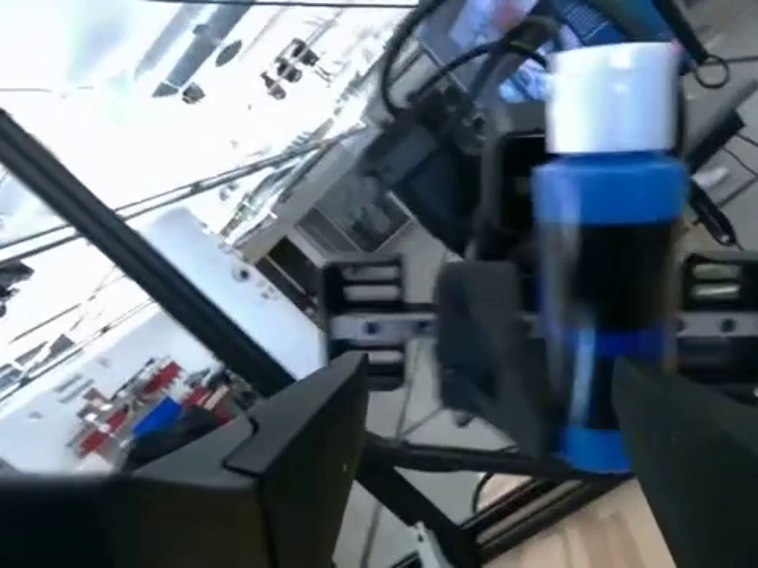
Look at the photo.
[INFO] fingertips → the bottle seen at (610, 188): 4.7 centimeters
[INFO] the white cap offset left or right of the gripper: right: 2.5 centimeters
[INFO] depth reading for the white cap: 10.7 centimeters
[INFO] Vertical gripper aim correction toward the white cap (wrist cam): up
